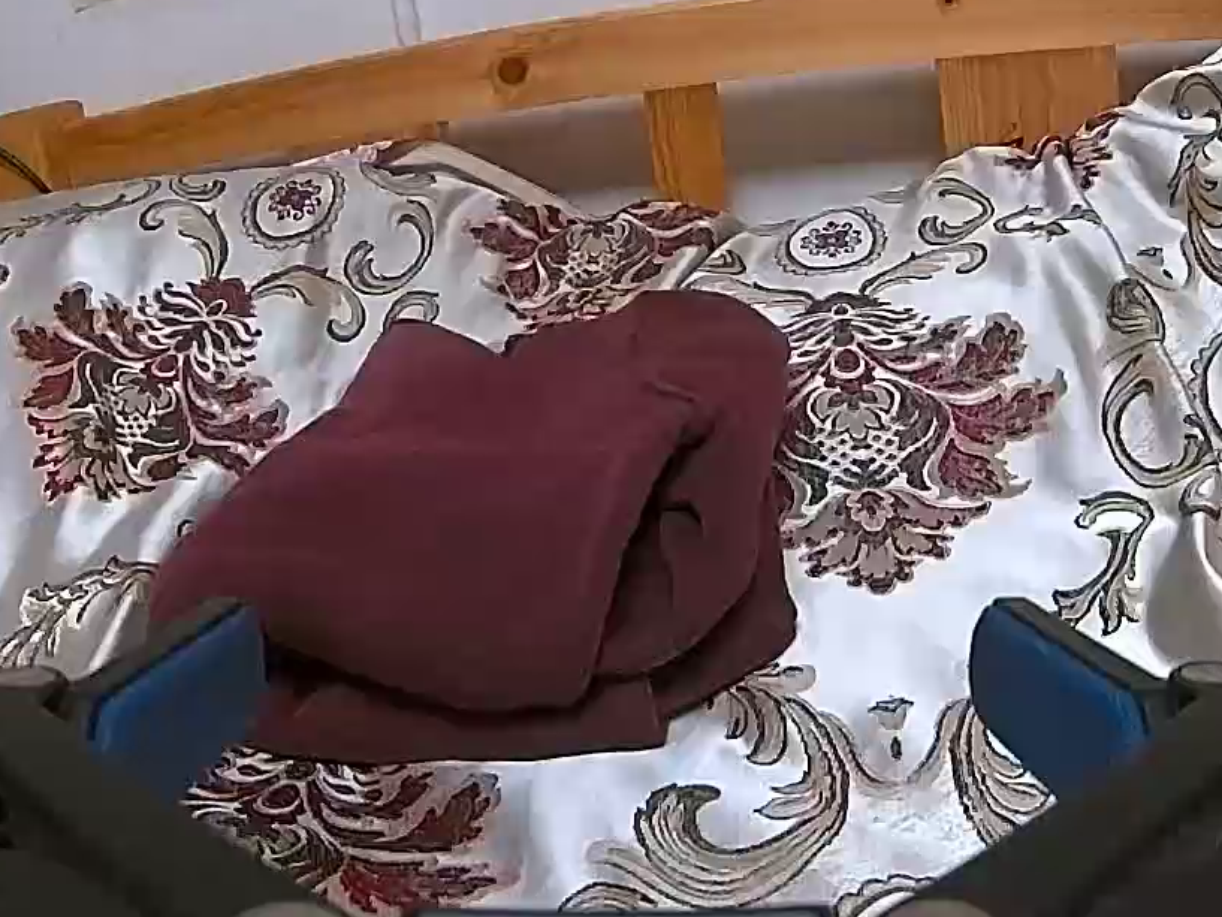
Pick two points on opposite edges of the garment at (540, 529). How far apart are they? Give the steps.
Physical span ≈ 21.6 cm
Endpoints: (166, 561), (776, 509)
Span in pixels = √((776 − 166)² + (561 − 509)²) = 612 px
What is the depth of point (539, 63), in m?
0.723
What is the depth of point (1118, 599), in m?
0.339
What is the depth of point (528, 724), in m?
0.336
